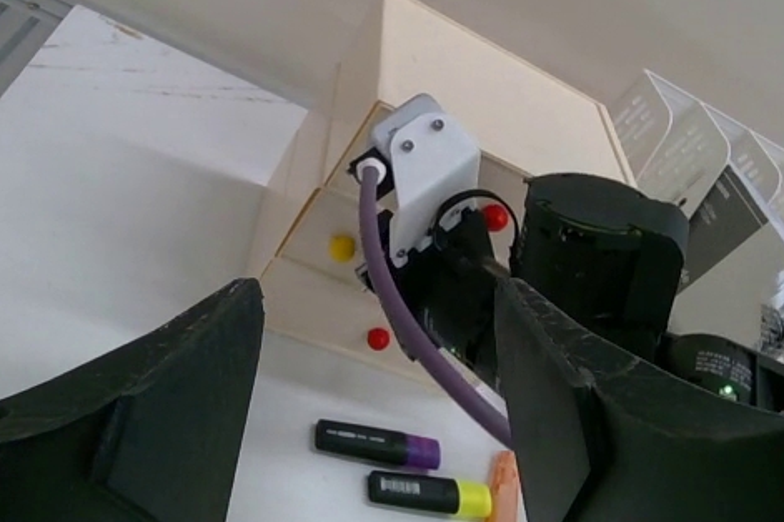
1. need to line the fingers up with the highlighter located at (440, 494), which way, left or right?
Right
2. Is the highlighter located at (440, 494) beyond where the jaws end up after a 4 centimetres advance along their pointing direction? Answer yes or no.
Yes
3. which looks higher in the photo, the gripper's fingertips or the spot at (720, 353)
The gripper's fingertips
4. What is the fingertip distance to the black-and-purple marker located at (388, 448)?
38.8 centimetres
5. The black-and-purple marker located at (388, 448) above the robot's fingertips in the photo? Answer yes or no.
No
